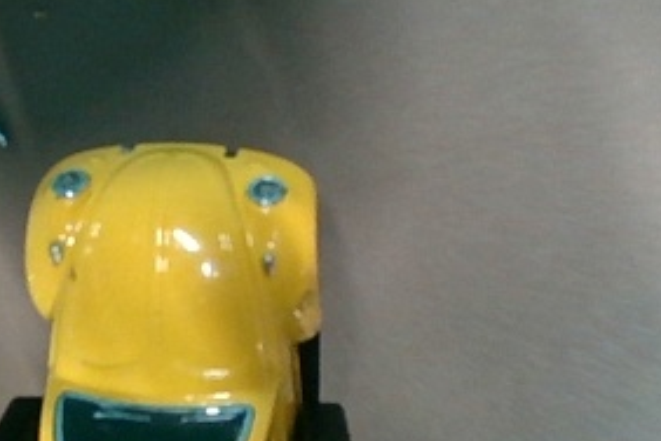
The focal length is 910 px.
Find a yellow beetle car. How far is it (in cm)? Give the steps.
Location: (169, 249)
Endpoints: (43, 418), (296, 418)
Size in the image = 296 - 43 = 253 px
Real size: about 3.9 cm
Depth = focal length * real size / size in the image = 910 * 3.9 / 253 = 14.0 cm
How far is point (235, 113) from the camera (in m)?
0.185
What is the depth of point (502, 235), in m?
0.181
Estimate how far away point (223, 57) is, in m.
0.183
